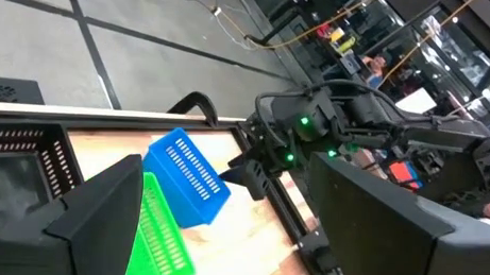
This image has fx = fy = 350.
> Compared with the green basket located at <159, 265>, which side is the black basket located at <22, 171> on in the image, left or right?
Left
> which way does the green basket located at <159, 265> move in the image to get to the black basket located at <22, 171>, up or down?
Up
